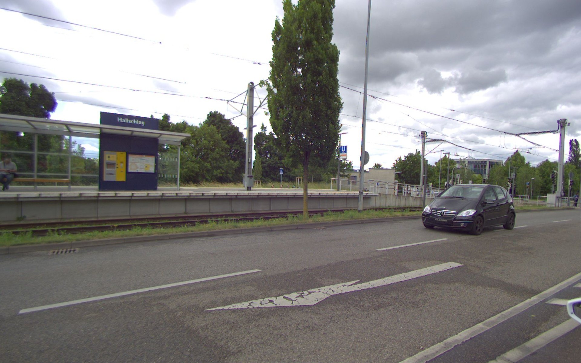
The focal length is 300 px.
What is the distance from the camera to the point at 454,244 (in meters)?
7.42

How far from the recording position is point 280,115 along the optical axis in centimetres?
1068

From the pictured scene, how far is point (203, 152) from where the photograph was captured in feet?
124

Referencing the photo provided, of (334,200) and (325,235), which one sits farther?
(334,200)

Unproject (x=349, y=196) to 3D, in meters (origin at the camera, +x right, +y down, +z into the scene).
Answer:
(4.00, 0.83, 20.84)

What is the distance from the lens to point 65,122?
12.2 m

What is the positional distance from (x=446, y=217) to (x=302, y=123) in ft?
19.1

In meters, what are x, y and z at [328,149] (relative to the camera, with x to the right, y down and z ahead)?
(1.36, -1.26, 11.35)

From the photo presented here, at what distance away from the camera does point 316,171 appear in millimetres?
50612

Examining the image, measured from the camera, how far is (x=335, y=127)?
37.2 feet

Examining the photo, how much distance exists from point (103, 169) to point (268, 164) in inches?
1311

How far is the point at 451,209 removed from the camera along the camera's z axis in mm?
10101

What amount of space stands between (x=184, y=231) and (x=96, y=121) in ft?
25.6

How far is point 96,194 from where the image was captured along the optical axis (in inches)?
474

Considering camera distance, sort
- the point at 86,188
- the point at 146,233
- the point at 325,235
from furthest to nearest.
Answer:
the point at 86,188, the point at 325,235, the point at 146,233

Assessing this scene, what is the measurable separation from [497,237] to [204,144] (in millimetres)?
32140

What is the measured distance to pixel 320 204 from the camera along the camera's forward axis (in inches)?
768

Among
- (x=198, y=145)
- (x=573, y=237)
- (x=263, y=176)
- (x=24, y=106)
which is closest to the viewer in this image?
(x=573, y=237)

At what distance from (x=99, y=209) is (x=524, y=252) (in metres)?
14.7

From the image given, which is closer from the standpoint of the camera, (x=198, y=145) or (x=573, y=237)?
(x=573, y=237)

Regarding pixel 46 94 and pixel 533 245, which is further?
pixel 46 94

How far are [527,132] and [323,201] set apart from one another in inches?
990

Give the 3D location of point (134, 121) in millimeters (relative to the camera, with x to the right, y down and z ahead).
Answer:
(-7785, -2963, 14692)
